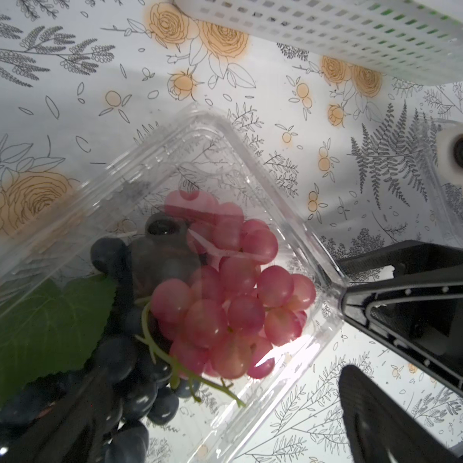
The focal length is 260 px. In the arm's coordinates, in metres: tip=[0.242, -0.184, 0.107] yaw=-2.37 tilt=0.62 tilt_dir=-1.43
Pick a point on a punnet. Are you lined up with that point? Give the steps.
Punnet: pixel (199, 137)
Where the gripper would land if lowered vertically: (168, 310)
Gap right in the image ≈ 0.022 m
Gap up in the image ≈ 0.116 m
Image right, in the arm's axes = (cos(yaw), sin(yaw)) = (cos(-2.37), sin(-2.37)) = (-0.717, -0.697)
Image up, in the arm's axes = (-sin(yaw), cos(yaw)) = (0.697, -0.717)
Move = gap right * image right + gap up * image up = 0.022 * (-0.717, -0.697) + 0.116 * (0.697, -0.717) = (0.065, -0.099) m
Target = tip + move = (0.242, -0.184) + (0.065, -0.099) = (0.307, -0.283) m
Length of the move = sqrt(0.065^2 + (-0.099)^2) = 0.118 m
Lined up (within 0.02 m)? 0.118 >= 0.02, so no
